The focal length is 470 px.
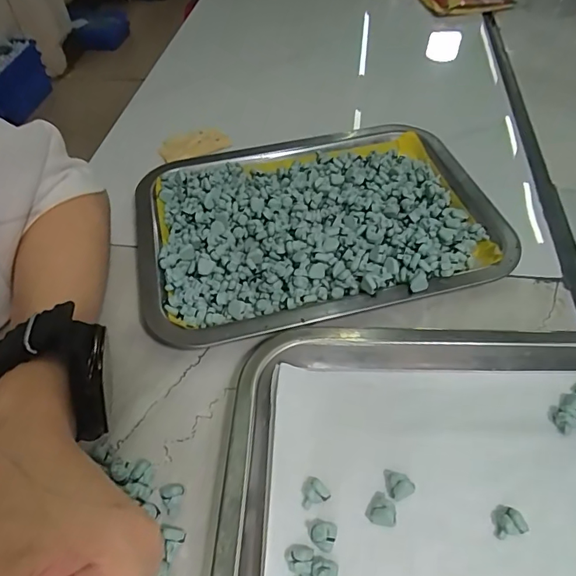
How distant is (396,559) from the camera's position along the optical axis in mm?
222

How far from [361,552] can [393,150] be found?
33.7 centimetres

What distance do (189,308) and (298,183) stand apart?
0.470 feet

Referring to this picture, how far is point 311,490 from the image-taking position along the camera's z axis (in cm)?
23.4

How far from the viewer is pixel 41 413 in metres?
0.188

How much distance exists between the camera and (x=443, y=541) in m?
0.227

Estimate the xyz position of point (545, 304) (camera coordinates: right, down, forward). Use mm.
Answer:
(181, 11, 328)

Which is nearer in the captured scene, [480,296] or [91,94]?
[91,94]

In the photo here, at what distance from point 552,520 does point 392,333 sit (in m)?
0.124

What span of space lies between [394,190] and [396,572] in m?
0.265

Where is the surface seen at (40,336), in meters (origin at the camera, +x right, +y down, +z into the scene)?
(-0.109, 0.021, 0.205)

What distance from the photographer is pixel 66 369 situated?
8.04 inches

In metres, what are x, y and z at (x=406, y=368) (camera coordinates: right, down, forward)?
(0.072, 0.049, 0.286)

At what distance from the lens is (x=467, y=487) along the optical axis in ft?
0.799

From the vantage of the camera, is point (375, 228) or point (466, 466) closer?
point (466, 466)

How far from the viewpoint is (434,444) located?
0.845ft

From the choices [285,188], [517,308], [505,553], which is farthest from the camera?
[285,188]

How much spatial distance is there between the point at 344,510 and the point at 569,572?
107 millimetres

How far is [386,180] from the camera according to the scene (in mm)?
383

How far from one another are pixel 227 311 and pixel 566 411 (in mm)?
208

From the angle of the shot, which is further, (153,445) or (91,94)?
(91,94)

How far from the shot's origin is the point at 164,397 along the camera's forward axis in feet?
0.931

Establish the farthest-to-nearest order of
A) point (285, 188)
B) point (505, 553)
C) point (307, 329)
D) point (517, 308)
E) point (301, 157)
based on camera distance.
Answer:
point (301, 157), point (285, 188), point (517, 308), point (307, 329), point (505, 553)
